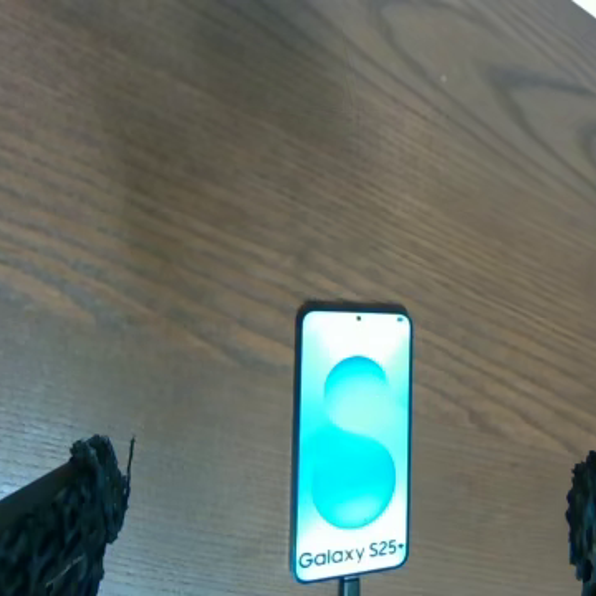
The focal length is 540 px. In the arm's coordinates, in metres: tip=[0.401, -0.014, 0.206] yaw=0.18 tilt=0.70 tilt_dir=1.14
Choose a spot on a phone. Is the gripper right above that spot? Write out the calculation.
Phone: at (351, 441)
Spot straight below the gripper: (168, 396)
Gap right in the picture ≈ 0.104 m
Gap up in the picture ≈ -0.028 m
Picture right, in the arm's axes = (cos(yaw), sin(yaw)) = (cos(0.18), sin(0.18)) = (0.984, 0.179)
Picture up, in the arm's axes = (-sin(yaw), cos(yaw)) = (-0.179, 0.984)
Move = gap right × picture right + gap up × picture up = 0.104 × (0.984, 0.179) + (-0.028) × (-0.179, 0.984) = (0.107, -0.009) m
Goal = tip + move = (0.401, -0.014) + (0.107, -0.009) = (0.508, -0.023) m
Distance to move = √(0.107² + (-0.009)²) = 0.107 m
Lined up (within 0.02 m)? 0.107 ≥ 0.02, so no
